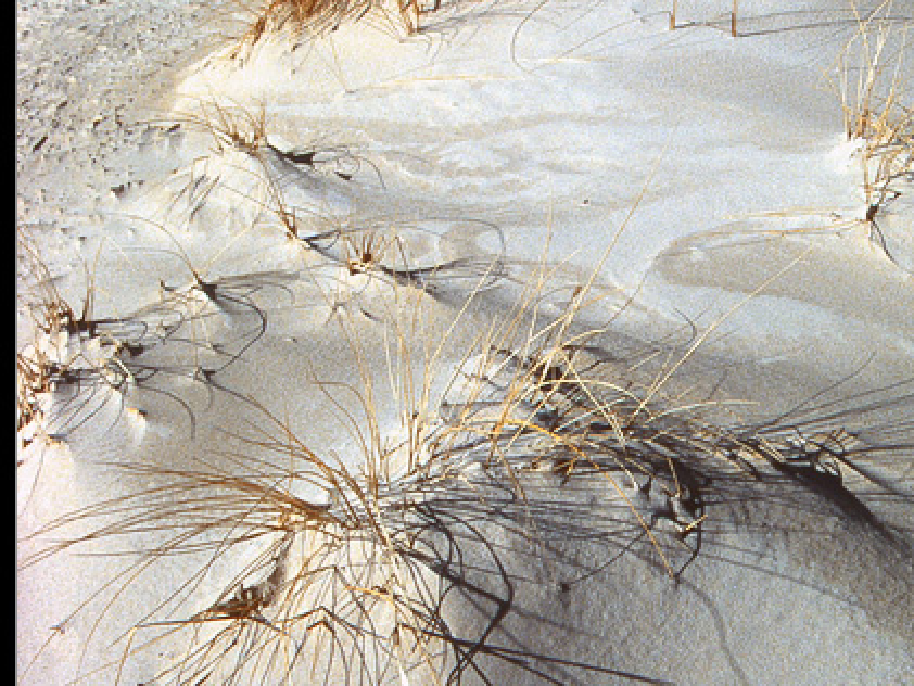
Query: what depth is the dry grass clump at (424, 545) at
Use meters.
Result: 1.62 m.
